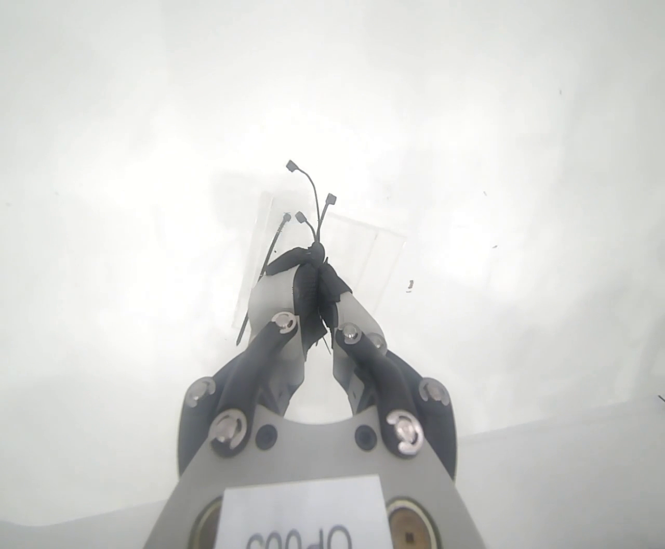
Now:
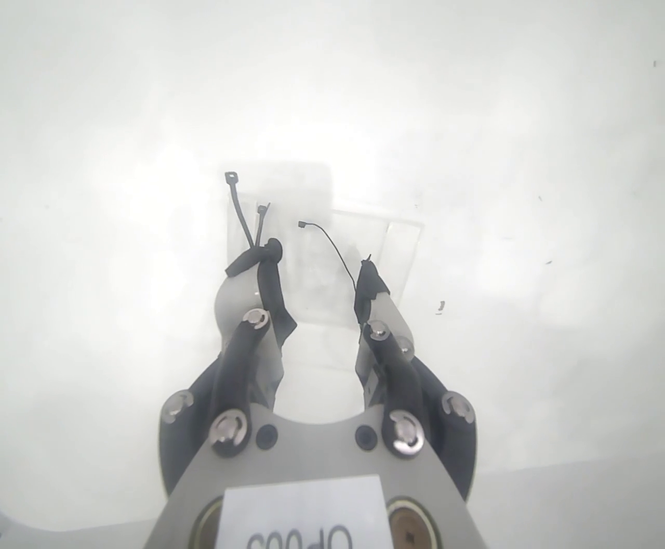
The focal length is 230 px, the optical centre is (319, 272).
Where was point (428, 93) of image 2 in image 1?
[394, 108]
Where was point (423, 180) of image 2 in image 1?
[392, 178]
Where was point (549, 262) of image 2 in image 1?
[494, 247]
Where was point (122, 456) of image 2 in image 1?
[117, 441]
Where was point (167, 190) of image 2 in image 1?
[171, 183]
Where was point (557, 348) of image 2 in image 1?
[505, 321]
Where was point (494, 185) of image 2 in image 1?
[449, 183]
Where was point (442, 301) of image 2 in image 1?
[411, 280]
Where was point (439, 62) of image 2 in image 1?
[402, 84]
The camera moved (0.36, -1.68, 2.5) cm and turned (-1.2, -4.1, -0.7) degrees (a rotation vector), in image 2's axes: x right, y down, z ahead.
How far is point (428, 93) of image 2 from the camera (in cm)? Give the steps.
Match in image 1: (394, 108)
Lens distortion: small
Without the rotation = (394, 108) rotated by (1.2, 4.1, 0.7) degrees = (416, 97)
Shift in x = 416 - 428 = -12 px
Pixels from centre = 416 - 319 = 97 px
Depth = (focal length × move right - pixels from centre × move ahead) / shift = (230 × 0.36 - 97 × 2.5) / (-12) = (82.8 - 242.5) / (-12) = -159.7 / (-12) = 13.3 cm
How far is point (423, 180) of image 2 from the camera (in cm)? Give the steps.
Match in image 1: (392, 178)
Lens distortion: small
Without the rotation = (392, 178) rotated by (1.2, 4.1, 0.7) degrees = (413, 171)
Shift in x = 413 - 423 = -10 px
Pixels from centre = 413 - 319 = 94 px
Depth = (focal length × move right - pixels from centre × move ahead) / shift = (230 × 0.36 - 94 × 2.5) / (-10) = (82.8 - 235) / (-10) = -152.2 / (-10) = 15.2 cm
